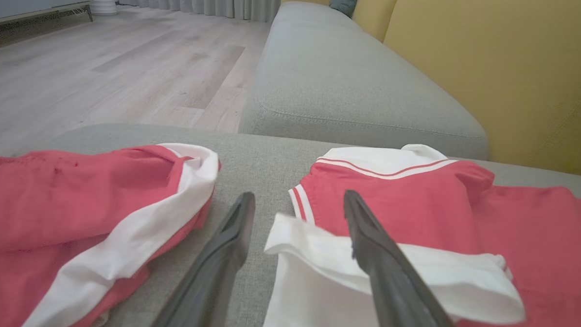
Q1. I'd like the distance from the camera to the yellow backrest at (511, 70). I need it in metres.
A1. Depth: 0.522 metres.

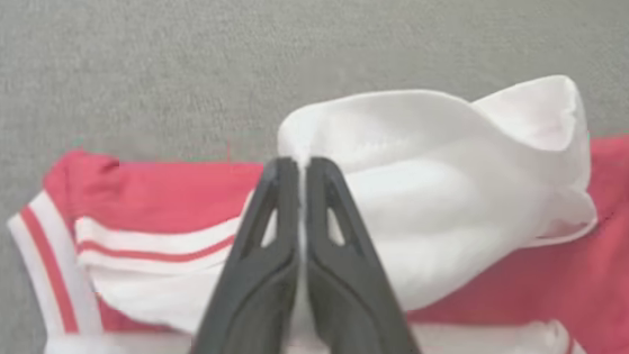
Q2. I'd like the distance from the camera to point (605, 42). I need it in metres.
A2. Depth: 0.355 metres.

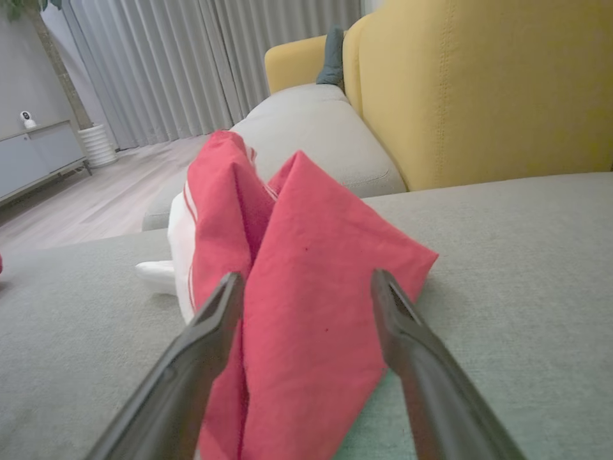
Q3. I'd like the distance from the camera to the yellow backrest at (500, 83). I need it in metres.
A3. Depth: 0.449 metres.

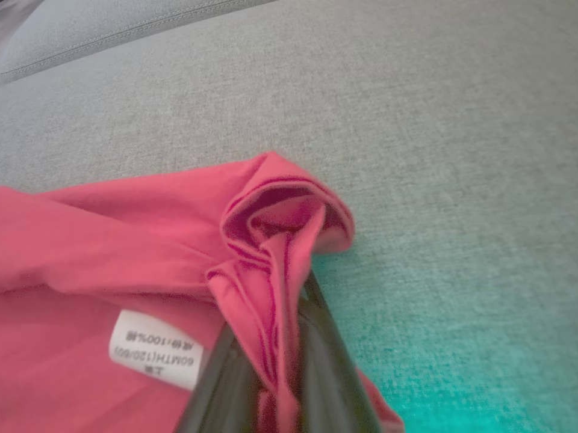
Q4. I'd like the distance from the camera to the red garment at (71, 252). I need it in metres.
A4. Depth: 0.086 metres.

